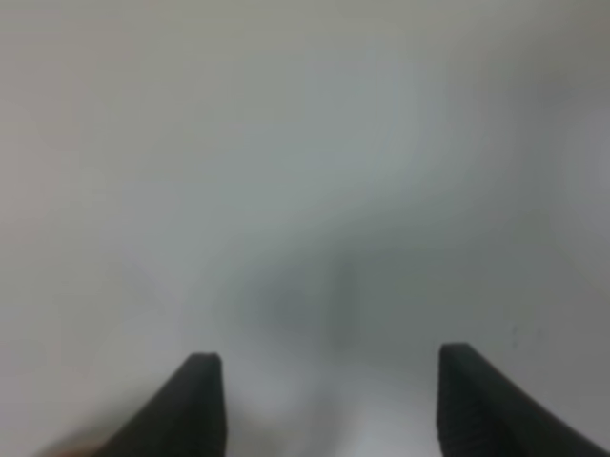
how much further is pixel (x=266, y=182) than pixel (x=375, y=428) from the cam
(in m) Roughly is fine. Around 0.03 m deeper.
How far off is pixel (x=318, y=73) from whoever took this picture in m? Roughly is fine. I'd say 0.24 m.
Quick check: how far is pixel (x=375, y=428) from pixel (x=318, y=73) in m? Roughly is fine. Approximately 0.14 m.
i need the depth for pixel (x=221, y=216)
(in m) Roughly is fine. It's 0.22 m away.
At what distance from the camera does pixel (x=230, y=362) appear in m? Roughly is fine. Maybe 0.20 m.
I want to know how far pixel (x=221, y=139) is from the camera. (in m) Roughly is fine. I'd estimate 0.23 m.
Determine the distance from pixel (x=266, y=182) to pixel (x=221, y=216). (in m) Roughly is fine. Roughly 0.02 m in a straight line.
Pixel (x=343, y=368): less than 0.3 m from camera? yes
